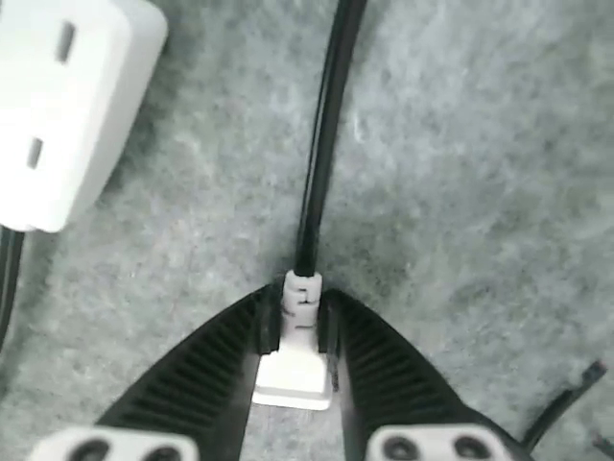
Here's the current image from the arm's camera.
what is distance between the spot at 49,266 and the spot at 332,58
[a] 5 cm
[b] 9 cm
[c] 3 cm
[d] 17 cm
b
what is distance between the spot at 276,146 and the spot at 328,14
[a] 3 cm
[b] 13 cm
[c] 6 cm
a
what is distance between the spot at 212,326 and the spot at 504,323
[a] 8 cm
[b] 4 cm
a
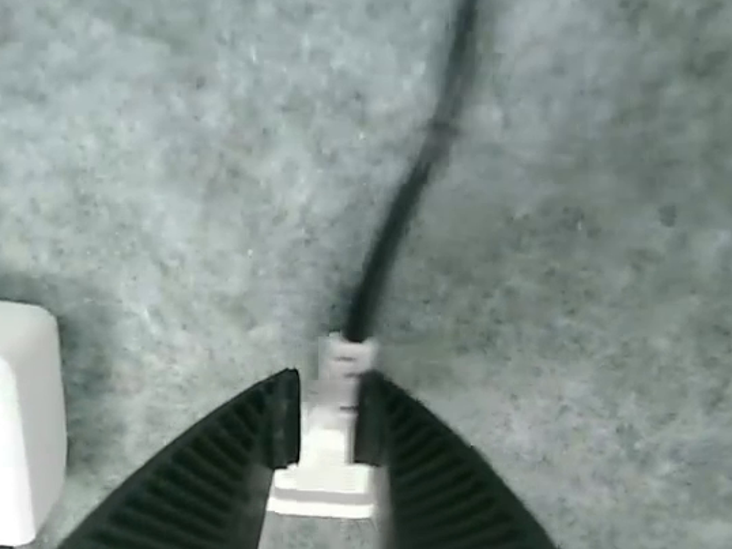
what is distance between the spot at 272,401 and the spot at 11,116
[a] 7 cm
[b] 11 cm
a
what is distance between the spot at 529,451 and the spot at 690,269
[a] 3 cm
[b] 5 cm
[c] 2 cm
b
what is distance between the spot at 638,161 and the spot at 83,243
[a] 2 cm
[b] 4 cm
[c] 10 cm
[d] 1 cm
c
